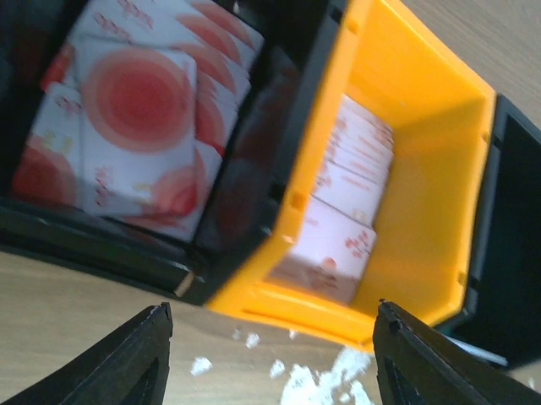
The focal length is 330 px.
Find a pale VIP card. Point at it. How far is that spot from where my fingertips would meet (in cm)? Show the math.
Where the fingertips would meet: pixel (271, 324), depth ≈ 9.5 cm
Pale VIP card: pixel (138, 89), depth ≈ 16.8 cm
Ahead = object depth − fingertip depth = 16.8 − 9.5 = 7.3 cm
Right of the fingertips ≈ -6.7 cm
Down from the fingertips ≈ -9.4 cm
Distance = √(ahead² + right² + down²) = √(7.3² + (-6.7)² + (-9.4)²) = 13.7 cm
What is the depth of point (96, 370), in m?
0.061
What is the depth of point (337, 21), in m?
0.149
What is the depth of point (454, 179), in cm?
19.9
